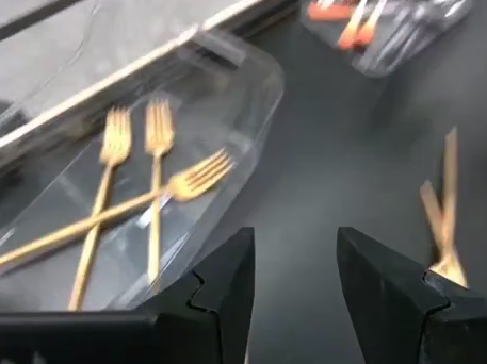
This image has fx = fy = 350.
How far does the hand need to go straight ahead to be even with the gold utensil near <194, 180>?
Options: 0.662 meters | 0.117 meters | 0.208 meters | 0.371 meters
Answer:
0.208 meters
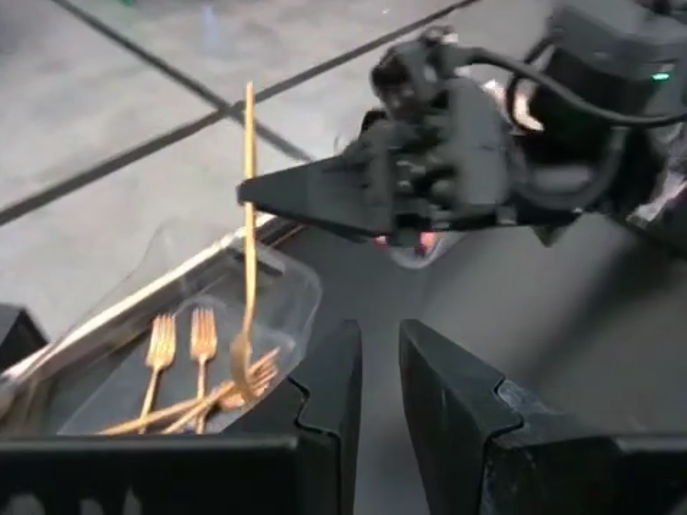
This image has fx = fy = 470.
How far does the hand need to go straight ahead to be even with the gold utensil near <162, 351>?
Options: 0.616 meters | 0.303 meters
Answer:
0.303 meters
